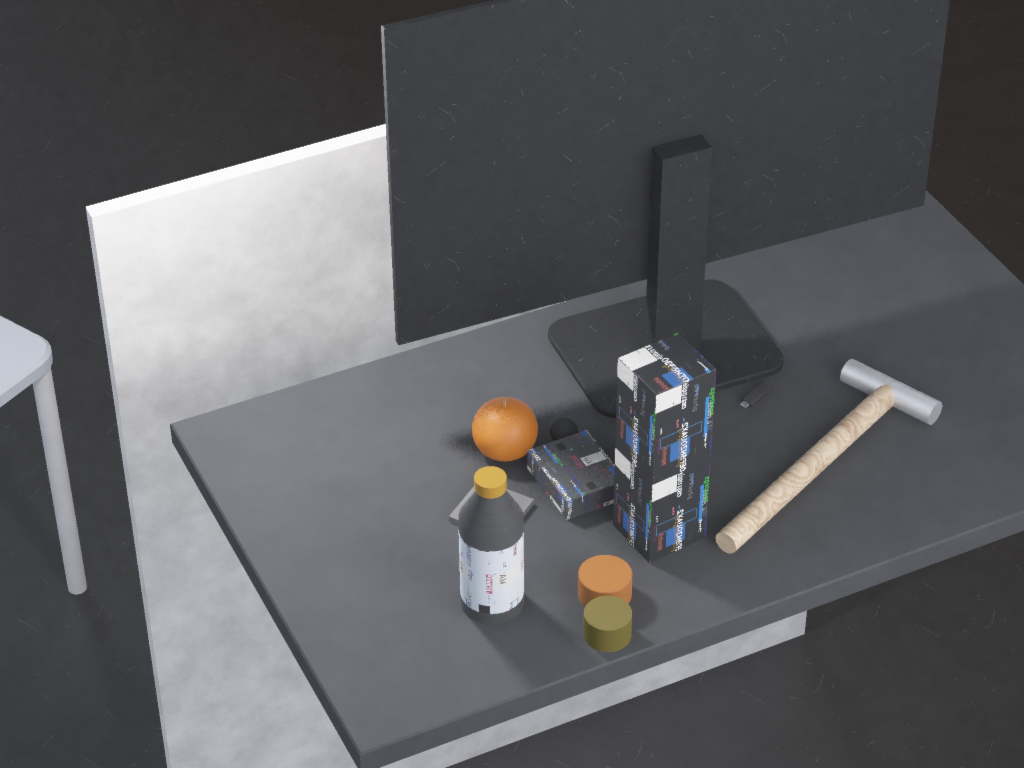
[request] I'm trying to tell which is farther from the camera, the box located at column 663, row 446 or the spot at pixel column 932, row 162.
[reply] The spot at pixel column 932, row 162
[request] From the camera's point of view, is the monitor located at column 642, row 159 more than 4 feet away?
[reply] Yes
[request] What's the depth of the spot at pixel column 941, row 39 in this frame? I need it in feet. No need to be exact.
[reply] 8 feet
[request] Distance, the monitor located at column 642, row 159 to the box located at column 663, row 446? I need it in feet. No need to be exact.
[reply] 1 foot
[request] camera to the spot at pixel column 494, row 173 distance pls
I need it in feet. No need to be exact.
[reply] 8 feet
